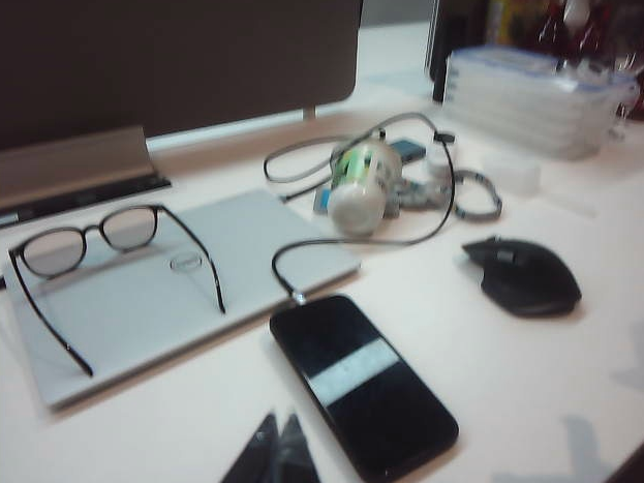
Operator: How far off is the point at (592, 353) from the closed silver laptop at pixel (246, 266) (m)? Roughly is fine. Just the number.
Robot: 0.33
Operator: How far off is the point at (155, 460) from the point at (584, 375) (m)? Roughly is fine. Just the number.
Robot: 0.33
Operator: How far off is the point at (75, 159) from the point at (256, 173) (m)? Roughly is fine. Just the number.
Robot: 0.25
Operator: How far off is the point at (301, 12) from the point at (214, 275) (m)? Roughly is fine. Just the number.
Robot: 0.54
